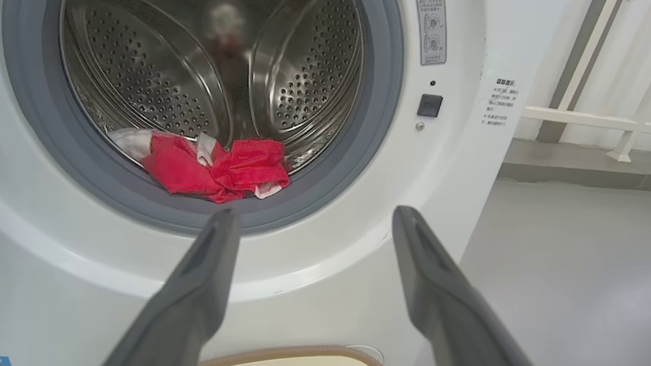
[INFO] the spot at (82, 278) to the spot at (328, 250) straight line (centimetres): 26
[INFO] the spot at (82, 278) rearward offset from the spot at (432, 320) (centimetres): 31
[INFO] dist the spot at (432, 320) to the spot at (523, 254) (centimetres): 111
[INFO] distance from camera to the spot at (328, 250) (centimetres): 46
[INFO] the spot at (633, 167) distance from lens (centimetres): 155
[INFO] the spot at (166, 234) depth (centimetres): 41
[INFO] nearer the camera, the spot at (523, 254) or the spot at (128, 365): spot at (128, 365)
